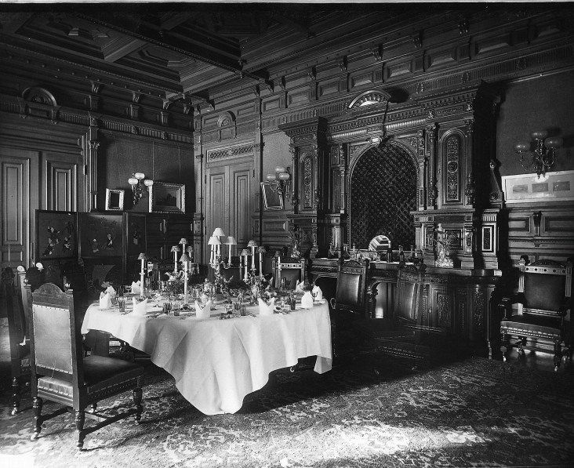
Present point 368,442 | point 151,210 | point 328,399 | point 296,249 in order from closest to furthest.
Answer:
point 368,442 < point 328,399 < point 296,249 < point 151,210

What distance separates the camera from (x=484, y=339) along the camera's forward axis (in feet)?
17.5

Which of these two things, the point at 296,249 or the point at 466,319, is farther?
the point at 296,249

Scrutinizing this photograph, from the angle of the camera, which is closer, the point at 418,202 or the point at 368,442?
the point at 368,442

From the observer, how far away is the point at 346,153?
745cm

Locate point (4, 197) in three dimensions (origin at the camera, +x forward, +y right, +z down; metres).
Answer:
(7.15, -4.76, -0.61)

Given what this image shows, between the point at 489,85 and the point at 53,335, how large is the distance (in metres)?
6.03

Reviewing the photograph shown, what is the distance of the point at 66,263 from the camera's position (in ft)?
24.0

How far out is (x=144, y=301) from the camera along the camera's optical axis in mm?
3613

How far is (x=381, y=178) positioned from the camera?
7.10m

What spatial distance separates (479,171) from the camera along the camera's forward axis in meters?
5.84

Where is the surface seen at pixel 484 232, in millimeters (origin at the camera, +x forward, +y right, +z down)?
(5781, 2695, -21)

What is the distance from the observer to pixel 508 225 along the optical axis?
584 centimetres

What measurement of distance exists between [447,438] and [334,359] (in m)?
1.90

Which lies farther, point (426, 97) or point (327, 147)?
point (327, 147)

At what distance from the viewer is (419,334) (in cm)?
479

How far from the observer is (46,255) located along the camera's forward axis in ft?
23.6

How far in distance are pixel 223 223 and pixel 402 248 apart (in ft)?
13.9

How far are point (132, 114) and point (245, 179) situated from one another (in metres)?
2.77

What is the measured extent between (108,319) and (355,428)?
2238mm

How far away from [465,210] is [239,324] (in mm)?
3795

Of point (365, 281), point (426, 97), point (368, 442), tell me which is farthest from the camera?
point (426, 97)

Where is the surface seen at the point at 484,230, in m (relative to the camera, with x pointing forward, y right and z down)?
(5.78, 2.69, -0.05)
